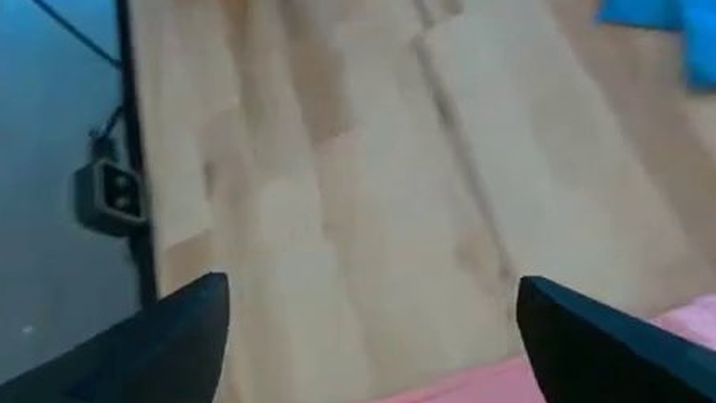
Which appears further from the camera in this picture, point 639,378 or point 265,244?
point 265,244

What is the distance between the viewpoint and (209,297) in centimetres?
9.0

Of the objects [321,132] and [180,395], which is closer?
[180,395]

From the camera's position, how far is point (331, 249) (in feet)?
1.080

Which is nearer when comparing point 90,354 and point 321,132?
point 90,354

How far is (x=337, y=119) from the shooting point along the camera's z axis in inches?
14.20

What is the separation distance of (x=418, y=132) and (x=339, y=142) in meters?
0.055

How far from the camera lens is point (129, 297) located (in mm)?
373

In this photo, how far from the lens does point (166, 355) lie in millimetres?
72

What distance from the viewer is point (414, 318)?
0.294 meters

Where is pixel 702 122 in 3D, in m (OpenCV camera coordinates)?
(0.177, -0.040, 0.277)

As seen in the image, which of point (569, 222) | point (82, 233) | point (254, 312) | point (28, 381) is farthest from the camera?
point (82, 233)

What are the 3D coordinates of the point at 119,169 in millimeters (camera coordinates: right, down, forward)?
(-177, -24, 374)

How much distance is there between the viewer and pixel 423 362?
0.284 m

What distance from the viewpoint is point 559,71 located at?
31.4 cm

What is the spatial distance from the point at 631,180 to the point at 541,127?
56 mm

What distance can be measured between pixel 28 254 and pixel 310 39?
30.8 cm

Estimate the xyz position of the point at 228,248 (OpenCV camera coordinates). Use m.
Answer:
(-0.091, 0.032, 0.358)

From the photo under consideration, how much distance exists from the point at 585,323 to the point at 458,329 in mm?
206

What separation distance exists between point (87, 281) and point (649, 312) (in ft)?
1.247

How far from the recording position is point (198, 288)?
0.308 feet

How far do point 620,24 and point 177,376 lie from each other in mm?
322

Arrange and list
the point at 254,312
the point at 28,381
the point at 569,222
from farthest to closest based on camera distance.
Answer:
the point at 254,312, the point at 569,222, the point at 28,381
